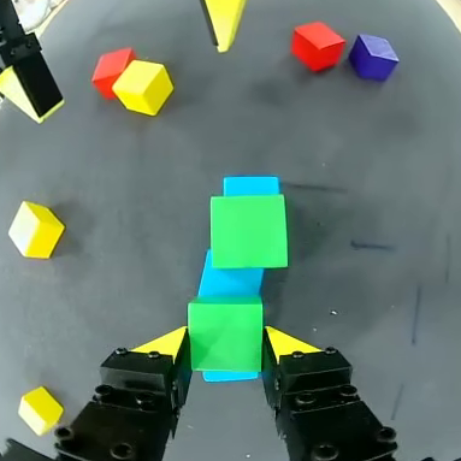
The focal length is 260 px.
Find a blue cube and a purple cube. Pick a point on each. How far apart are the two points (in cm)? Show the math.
Blue cube: pixel (218, 282), depth: about 12.8 cm
Purple cube: pixel (373, 59), depth: about 14.5 cm
Gap across the image: about 20.6 cm
Depth gap = 14.5 - 12.8 = 1.7 cm
Total distance = sqrt(gap across the image^2 + depth gap^2) = sqrt(20.6^2 + 1.7^2) = 20.7 cm
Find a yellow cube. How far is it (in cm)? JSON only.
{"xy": [143, 87], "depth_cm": 14.3}
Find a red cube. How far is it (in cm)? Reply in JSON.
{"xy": [111, 65], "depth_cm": 14.9}
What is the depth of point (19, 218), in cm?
13.8
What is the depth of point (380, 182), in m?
0.160
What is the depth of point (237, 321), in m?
0.097
